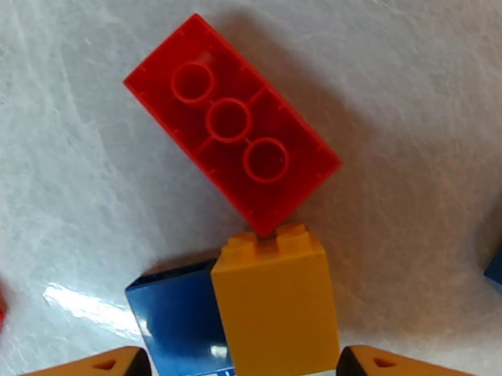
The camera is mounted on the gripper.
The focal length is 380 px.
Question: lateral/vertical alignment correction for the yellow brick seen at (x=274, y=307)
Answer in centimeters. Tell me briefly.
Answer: It needs 0.9cm to the right and 0.5cm up.

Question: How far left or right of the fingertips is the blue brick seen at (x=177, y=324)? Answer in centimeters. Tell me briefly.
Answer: Should be 2.1cm to the left.

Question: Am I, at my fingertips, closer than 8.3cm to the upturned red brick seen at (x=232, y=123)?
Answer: yes

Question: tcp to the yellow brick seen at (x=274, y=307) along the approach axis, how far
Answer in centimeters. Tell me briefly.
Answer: The yellow brick seen at (x=274, y=307) is 1.2cm ahead.

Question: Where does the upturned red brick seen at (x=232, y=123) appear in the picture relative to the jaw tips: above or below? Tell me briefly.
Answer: The upturned red brick seen at (x=232, y=123) appears above the jaw tips in the picture.

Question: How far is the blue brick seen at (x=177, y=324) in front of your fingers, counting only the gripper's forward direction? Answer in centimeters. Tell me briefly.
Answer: Estimated 2.2cm.

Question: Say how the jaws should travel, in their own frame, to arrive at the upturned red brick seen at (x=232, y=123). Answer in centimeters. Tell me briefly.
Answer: It's 0.3cm to the left, 4.5cm up and 4.7cm forward.

